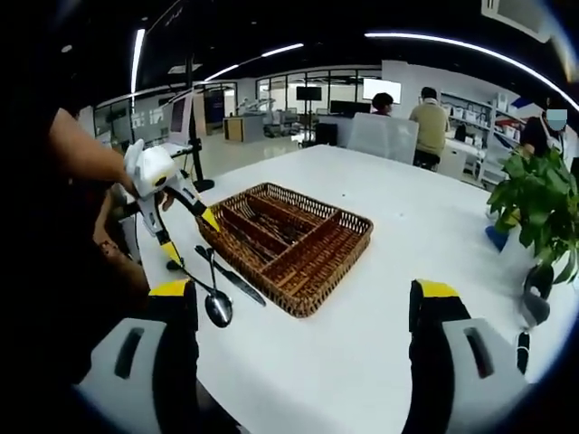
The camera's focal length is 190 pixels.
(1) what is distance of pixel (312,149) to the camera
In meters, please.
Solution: 1.184
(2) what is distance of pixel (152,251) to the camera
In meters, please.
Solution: 0.362
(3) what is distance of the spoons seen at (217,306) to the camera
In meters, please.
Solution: 0.264
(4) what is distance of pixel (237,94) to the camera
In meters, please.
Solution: 5.642
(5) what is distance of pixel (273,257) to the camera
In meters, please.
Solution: 0.369
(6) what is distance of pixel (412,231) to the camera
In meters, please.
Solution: 0.431
